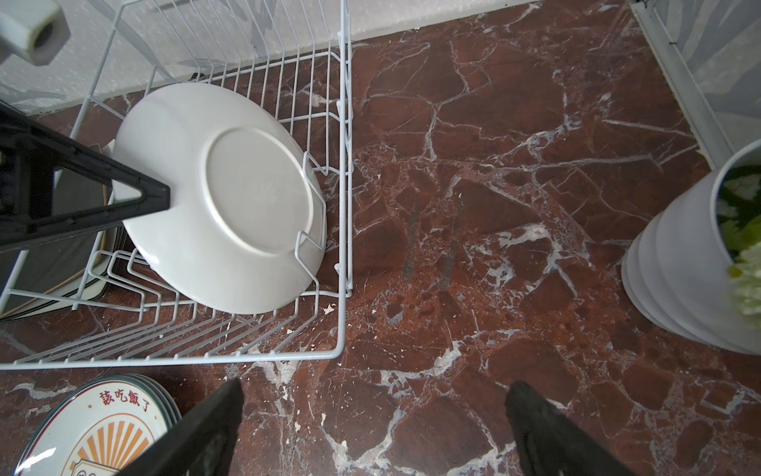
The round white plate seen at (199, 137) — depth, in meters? 0.204m.
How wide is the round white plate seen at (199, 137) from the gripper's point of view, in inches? 6.4in.
